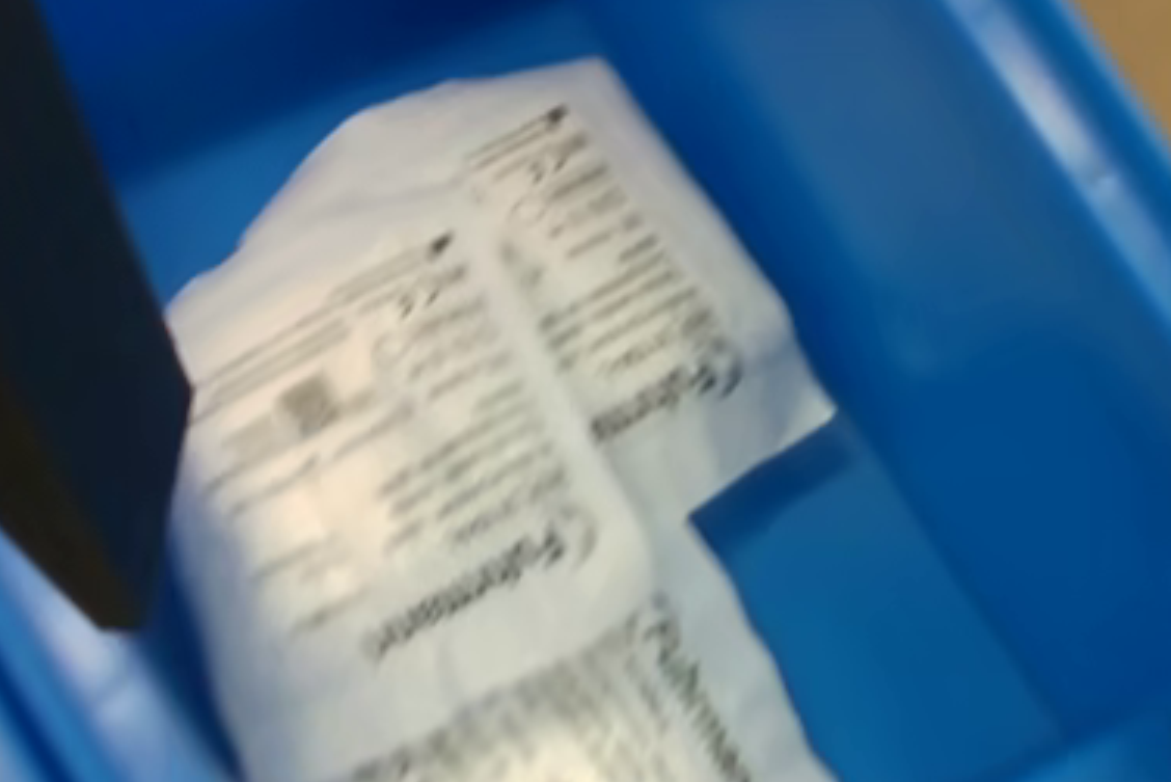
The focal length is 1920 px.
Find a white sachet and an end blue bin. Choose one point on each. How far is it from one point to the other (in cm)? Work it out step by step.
White sachet: at (668, 331), depth ≈ 32.8 cm
End blue bin: at (1091, 593), depth ≈ 30.3 cm
Gap in the image plane ≈ 8.2 cm
Depth gap = 32.8 − 30.3 = 2.5 cm
Total distance = √(gap in the image plane² + depth gap²) = √(8.2² + 2.5²) = 8.6 cm
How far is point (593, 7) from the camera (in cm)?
37.0
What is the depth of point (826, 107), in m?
0.302
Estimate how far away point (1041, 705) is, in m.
0.341
